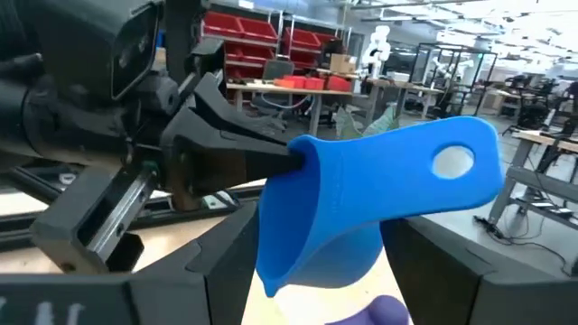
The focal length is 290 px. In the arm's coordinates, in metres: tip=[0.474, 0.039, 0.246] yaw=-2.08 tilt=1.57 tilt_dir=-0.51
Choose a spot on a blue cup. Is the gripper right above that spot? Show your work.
Blue cup: at (366, 181)
Spot straight below the gripper: (318, 213)
Error right in the image ≈ 0.015 m
Error up in the image ≈ -0.003 m
Image right, in the arm's axes = (cos(yaw), sin(yaw)) = (cos(-2.08), sin(-2.08)) = (-0.487, -0.873)
Image up, in the arm's axes = (-sin(yaw), cos(yaw)) = (0.873, -0.487)
Move = error right × image right + error up × image up = 0.015 × (-0.487, -0.873) + (-0.003) × (0.873, -0.487) = (-0.010, -0.012) m
New position = tip + move = (0.474, 0.039) + (-0.010, -0.012) = (0.464, 0.027) m
Length of the move = √((-0.010)² + (-0.012)²) = 0.016 m
Lined up (within 0.02 m)? 0.016 < 0.02, so yes
